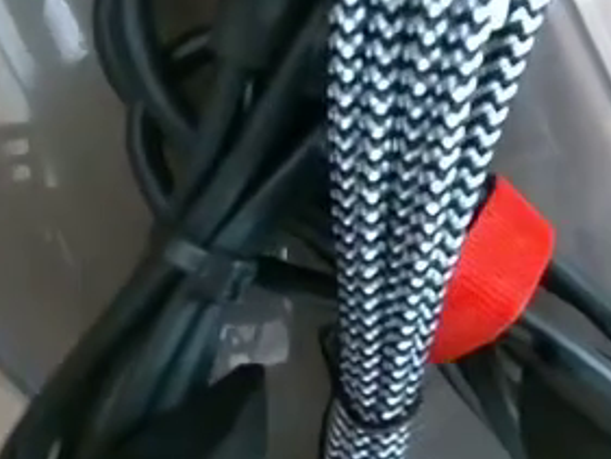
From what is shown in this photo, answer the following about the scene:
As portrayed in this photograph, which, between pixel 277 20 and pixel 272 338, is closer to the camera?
pixel 277 20

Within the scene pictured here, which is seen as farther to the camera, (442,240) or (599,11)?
(599,11)

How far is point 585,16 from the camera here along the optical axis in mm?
124

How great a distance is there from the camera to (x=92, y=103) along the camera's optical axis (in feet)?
0.375

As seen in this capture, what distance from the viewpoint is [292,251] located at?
0.326 feet

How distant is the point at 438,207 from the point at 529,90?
6.0 centimetres

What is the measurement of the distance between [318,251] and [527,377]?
36mm

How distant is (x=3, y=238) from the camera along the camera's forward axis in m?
0.118

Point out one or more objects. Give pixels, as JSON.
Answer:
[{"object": "bundled black cable", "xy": [172, 162]}, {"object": "black-and-white braided cable", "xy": [420, 138]}]

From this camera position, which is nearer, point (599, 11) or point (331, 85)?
point (331, 85)

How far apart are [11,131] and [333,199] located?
0.199 feet

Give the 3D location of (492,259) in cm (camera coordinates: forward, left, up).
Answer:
(9.2, -2.5, -0.4)

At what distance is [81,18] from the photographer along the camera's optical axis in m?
0.111

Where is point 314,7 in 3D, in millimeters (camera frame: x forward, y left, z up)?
(76, -1, 23)

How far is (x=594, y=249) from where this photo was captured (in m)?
0.137

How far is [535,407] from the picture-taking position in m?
0.095

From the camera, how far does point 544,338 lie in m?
0.104
